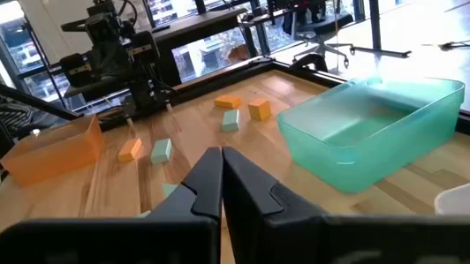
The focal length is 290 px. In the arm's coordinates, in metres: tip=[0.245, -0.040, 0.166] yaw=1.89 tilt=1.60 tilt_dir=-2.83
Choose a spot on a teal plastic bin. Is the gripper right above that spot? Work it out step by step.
Teal plastic bin: pixel (360, 131)
Spot straight below the gripper: below the picture
Offset right in the picture: about 0.188 m
Offset up in the picture: about 0.281 m
Picture right, in the arm's axes = (cos(yaw), sin(yaw)) = (cos(1.89), sin(1.89)) = (-0.314, 0.949)
Picture up, in the arm's axes = (-sin(yaw), cos(yaw)) = (-0.949, -0.314)
Move = offset right * picture right + offset up * picture up = 0.188 * (-0.314, 0.949) + 0.281 * (-0.949, -0.314) = (-0.326, 0.090) m
New position = tip + move = (0.245, -0.040) + (-0.326, 0.090) = (-0.081, 0.050) m
Length of the move = sqrt((-0.326)^2 + 0.090^2) = 0.338 m
Lined up (within 0.02 m)? 0.338 >= 0.02, so no
